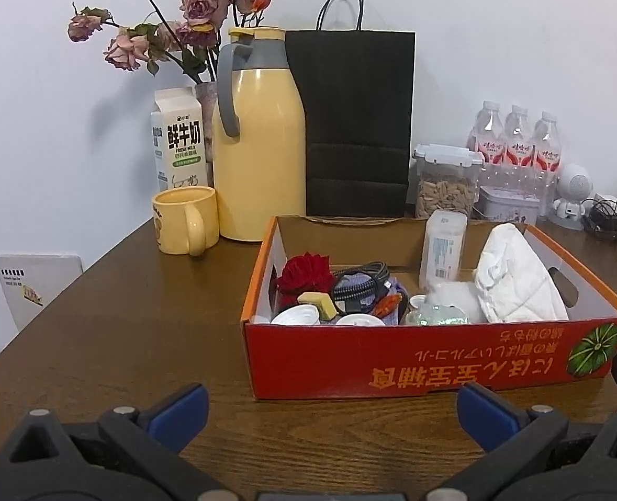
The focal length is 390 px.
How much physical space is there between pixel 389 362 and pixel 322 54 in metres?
0.528

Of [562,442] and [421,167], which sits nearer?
[562,442]

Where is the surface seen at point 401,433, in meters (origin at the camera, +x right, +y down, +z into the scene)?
(0.064, 0.127, 0.246)

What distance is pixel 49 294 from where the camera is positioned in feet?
3.228

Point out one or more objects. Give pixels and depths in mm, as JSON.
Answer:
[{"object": "white bottle", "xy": [444, 249], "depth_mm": 397}, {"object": "yellow mug", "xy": [185, 220], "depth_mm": 506}, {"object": "wooden table", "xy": [138, 317], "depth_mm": 387}, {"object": "black paper bag", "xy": [358, 124], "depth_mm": 625}, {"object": "milk carton", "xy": [177, 139], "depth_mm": 601}, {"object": "crumpled white bag", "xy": [515, 281], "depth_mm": 312}]

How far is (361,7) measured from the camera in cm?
60.1

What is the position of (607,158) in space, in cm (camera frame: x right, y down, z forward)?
(64.9, -22.3, 65.9)

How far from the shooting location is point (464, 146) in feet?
2.343

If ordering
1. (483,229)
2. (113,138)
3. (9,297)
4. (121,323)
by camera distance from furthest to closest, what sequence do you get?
(9,297), (113,138), (483,229), (121,323)

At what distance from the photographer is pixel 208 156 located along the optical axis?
65.0 cm

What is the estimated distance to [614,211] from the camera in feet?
2.048

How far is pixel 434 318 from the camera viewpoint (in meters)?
0.278

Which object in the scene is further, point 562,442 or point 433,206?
point 433,206

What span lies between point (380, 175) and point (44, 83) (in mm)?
850

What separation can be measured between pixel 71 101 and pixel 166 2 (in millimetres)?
326

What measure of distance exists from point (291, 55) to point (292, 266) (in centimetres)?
42.5

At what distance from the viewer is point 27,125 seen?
2.619 feet

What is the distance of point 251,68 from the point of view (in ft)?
1.616
